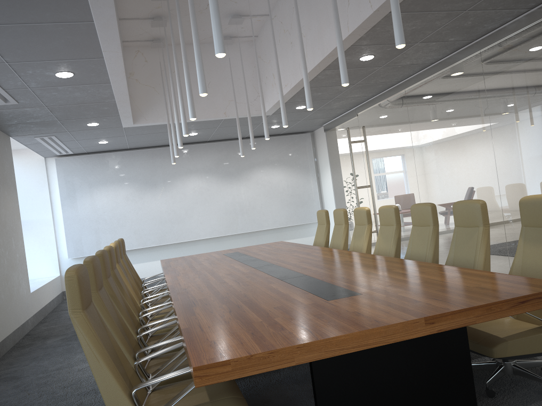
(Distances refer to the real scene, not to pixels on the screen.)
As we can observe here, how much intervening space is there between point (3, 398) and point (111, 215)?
7.13 meters

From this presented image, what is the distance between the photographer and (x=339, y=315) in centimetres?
285

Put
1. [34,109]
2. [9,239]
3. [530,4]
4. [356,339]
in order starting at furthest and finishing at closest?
[9,239] → [34,109] → [530,4] → [356,339]

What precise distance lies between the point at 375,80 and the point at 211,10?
5562 millimetres

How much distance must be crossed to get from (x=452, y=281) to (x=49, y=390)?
13.7 ft

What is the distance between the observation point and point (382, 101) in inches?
367

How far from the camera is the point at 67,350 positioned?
21.3 ft

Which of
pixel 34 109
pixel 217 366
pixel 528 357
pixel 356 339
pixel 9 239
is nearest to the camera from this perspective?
pixel 217 366

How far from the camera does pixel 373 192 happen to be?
1020 cm

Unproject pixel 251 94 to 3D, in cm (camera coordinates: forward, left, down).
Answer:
(965, 40, -221)

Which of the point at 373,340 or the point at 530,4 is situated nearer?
the point at 373,340

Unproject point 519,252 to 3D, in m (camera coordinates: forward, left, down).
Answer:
(3.96, -2.09, 0.42)

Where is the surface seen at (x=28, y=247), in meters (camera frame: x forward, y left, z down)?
(11.38, 5.83, 1.06)

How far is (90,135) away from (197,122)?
216 cm

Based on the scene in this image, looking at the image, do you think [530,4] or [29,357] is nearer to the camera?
[530,4]

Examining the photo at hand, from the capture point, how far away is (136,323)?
4.70 m

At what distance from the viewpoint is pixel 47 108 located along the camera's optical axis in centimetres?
710

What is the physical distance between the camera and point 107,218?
11.7 m

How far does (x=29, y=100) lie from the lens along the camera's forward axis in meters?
6.58

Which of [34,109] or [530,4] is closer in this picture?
[530,4]

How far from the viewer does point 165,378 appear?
274 cm

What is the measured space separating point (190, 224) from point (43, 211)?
3528mm

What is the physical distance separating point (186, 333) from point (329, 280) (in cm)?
156
